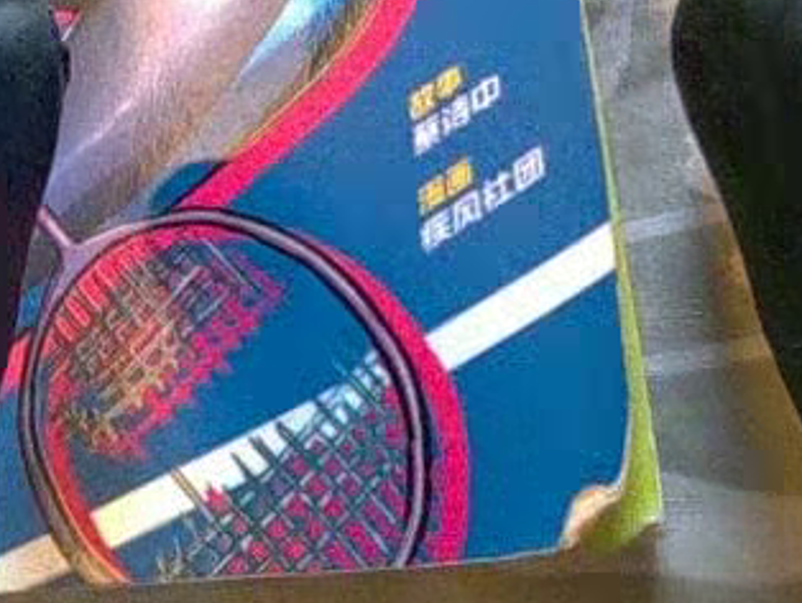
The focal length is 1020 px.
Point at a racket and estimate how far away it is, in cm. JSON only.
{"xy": [226, 412], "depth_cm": 10.1}
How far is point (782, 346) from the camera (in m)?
0.088
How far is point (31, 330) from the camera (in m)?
0.110
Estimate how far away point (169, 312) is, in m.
0.106
